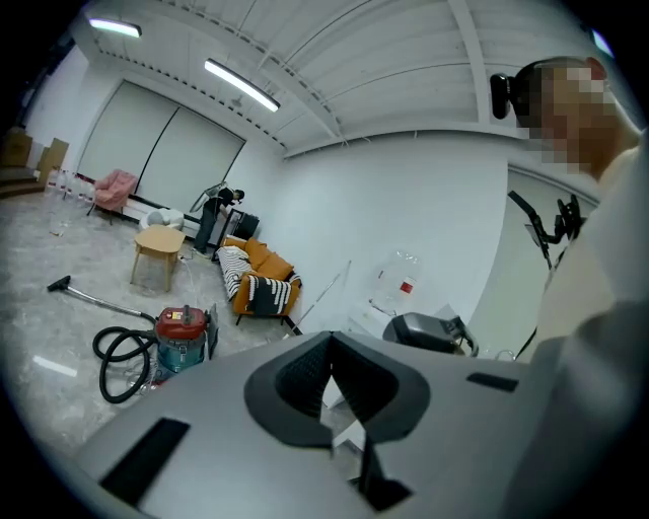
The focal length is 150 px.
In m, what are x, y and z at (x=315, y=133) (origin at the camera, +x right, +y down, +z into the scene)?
(-0.200, -2.217, 2.267)

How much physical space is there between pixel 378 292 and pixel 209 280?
222.7cm

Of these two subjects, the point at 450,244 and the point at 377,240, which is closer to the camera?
the point at 450,244

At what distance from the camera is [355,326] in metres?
0.997

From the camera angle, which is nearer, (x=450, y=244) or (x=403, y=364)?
(x=403, y=364)

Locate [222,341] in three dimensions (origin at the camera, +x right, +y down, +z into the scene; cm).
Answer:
(-92.8, 73.6, 110.9)

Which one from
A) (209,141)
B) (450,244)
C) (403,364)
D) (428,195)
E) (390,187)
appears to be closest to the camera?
(403,364)

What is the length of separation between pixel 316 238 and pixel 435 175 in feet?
4.798

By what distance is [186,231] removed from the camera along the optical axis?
263.0 centimetres

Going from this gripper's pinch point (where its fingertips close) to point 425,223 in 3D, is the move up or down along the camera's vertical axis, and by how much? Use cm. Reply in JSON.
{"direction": "up", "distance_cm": 34.3}

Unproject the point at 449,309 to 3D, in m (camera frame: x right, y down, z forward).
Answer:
(0.192, 0.081, 0.197)

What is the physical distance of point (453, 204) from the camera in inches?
39.42

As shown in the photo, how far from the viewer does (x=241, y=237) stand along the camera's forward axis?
2903mm

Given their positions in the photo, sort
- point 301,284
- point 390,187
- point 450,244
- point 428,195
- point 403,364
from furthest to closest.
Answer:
point 301,284 → point 390,187 → point 428,195 → point 450,244 → point 403,364

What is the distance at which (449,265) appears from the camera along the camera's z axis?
0.944 meters

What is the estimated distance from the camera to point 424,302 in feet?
3.267

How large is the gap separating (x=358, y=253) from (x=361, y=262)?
3.64 inches

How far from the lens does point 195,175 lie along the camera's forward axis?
2483 millimetres

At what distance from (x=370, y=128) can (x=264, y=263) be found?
2.351 m

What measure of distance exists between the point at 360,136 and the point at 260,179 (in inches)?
98.47

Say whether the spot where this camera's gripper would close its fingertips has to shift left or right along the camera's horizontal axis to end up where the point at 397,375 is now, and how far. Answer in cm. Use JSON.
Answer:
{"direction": "right", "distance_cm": 2.3}

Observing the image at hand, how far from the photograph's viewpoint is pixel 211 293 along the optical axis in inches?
64.80

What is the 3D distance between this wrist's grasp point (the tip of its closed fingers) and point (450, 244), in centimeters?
126.7

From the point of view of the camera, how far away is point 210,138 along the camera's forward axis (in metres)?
2.323

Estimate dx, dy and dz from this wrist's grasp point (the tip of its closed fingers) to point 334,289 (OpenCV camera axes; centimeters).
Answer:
(6.3, 26.6, 144.3)

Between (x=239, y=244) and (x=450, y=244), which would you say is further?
(x=239, y=244)

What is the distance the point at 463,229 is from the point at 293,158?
11.872 feet
